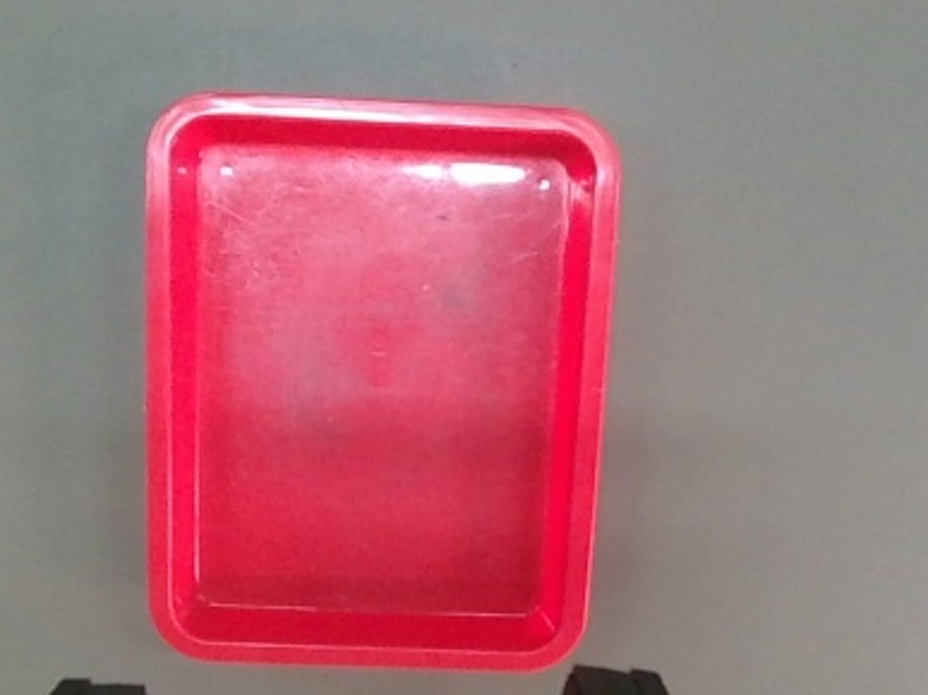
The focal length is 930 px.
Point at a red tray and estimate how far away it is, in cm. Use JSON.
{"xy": [377, 276], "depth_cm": 55.4}
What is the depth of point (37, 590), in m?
0.587
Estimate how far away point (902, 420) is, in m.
0.572
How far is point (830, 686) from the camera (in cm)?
60.2
